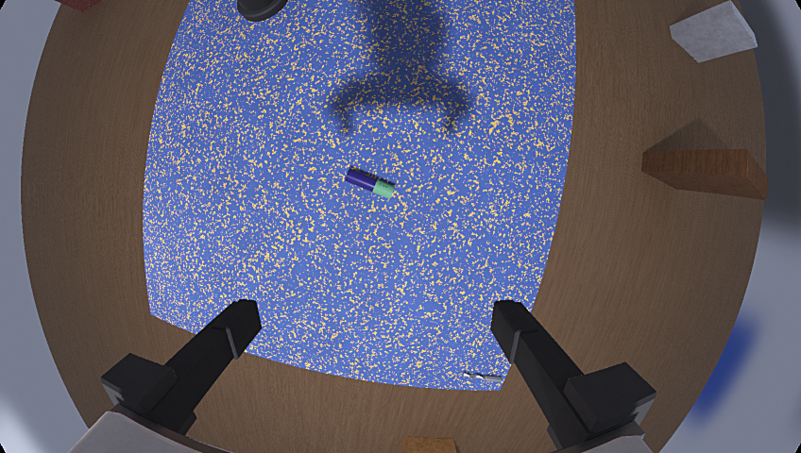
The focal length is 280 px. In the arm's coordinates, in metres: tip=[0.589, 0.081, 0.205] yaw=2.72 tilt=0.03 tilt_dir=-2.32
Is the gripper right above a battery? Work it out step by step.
Battery: at (369, 183)
Spot straight below the gripper: (386, 219)
Error right in the picture ≈ -0.020 m
Error up in the picture ≈ 0.050 m
Picture right, in the arm's axes = (cos(yaw), sin(yaw)) = (cos(2.72), sin(2.72)) = (-0.912, 0.409)
Picture up, in the arm's axes = (-sin(yaw), cos(yaw)) = (-0.409, -0.912)
Move = error right × picture right + error up × picture up = -0.020 × (-0.912, 0.409) + 0.050 × (-0.409, -0.912) = (-0.002, -0.054) m
New position = tip + move = (0.589, 0.081) + (-0.002, -0.054) = (0.587, 0.027) m
Distance to move = √((-0.002)² + (-0.054)²) = 0.054 m
Lined up (within 0.02 m)? 0.054 ≥ 0.02, so no
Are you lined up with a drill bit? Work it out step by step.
Drill bit: at (483, 377)
Spot straight below the gripper: (386, 219)
Error right in the picture ≈ 0.159 m
Error up in the picture ≈ -0.276 m
Picture right, in the arm's axes = (cos(yaw), sin(yaw)) = (cos(2.72), sin(2.72)) = (-0.912, 0.409)
Picture up, in the arm's axes = (-sin(yaw), cos(yaw)) = (-0.409, -0.912)
Move = error right × picture right + error up × picture up = 0.159 × (-0.912, 0.409) + (-0.276) × (-0.409, -0.912) = (-0.032, 0.317) m
New position = tip + move = (0.589, 0.081) + (-0.032, 0.317) = (0.557, 0.398) m
Distance to move = √((-0.032)² + 0.317²) = 0.319 m
Lined up (within 0.02 m)? 0.319 ≥ 0.02, so no
